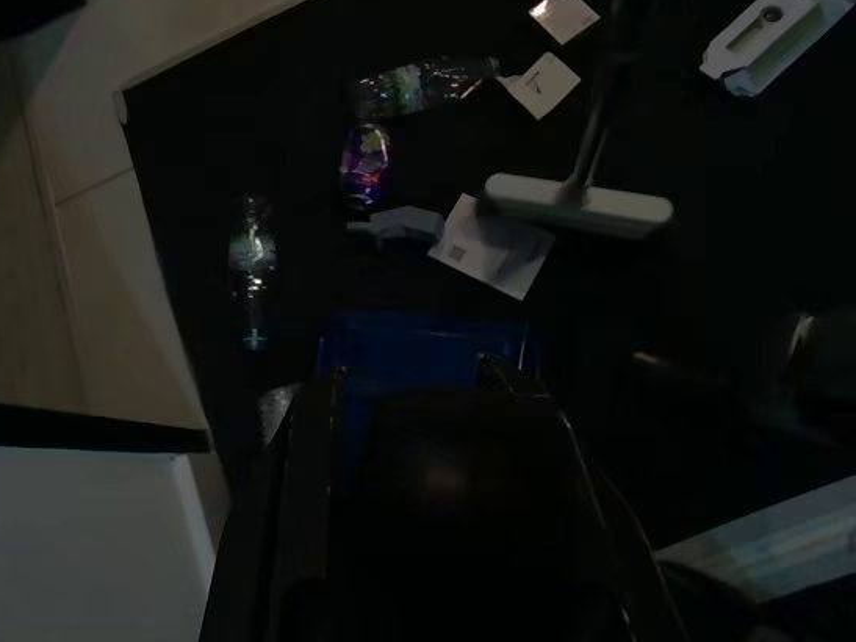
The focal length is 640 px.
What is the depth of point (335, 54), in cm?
84.3
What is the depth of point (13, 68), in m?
0.983
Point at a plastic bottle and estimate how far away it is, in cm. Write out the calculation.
Pixel: (409, 88)
Edge pixels: (353, 102), (497, 66)
Span in pixels = sqrt((497 - 353)^2 + (102 - 66)^2) = 148 px
Real span: about 18.3 cm
Distance from the camera = focal length * real span / span in pixels = 640 * 18.3 / 148 = 79.1 cm
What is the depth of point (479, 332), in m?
0.696
